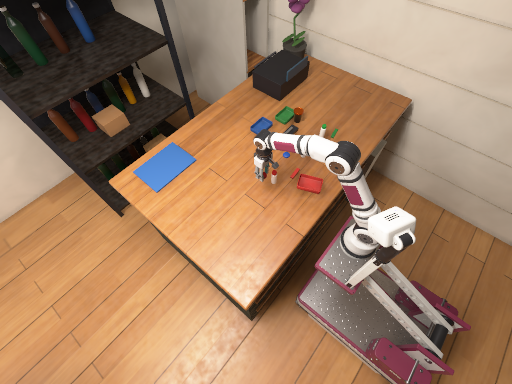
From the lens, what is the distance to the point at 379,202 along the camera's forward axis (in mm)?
2393

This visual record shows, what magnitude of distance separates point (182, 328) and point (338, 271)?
127.5 cm

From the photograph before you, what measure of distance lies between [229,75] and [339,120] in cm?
133.3

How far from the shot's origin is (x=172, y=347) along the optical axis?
181.8cm

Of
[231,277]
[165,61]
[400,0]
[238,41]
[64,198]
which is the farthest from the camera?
[165,61]

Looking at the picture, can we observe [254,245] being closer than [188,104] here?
Yes

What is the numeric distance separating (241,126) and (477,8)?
1.40m

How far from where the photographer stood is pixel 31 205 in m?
2.44

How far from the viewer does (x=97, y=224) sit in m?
2.33

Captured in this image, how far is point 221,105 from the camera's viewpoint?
5.971 ft

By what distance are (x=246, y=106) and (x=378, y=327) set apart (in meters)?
1.68

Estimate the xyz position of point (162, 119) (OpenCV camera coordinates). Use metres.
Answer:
(-0.762, -0.591, 2.134)

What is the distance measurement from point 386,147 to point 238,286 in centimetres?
186.5

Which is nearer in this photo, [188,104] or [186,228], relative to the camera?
[186,228]

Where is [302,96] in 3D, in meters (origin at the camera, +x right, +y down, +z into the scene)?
(0.329, -0.677, 1.854)

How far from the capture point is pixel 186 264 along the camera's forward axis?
83.59 inches

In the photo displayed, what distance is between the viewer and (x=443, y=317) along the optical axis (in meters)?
1.42

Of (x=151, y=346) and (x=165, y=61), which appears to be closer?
(x=151, y=346)

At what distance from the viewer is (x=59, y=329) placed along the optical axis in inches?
74.40

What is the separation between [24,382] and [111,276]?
0.78m

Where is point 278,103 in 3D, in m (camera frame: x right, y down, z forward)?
(0.156, -0.615, 1.820)

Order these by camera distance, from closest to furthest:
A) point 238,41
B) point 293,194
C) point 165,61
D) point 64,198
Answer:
point 293,194, point 238,41, point 64,198, point 165,61

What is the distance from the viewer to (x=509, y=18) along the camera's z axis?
131.7cm
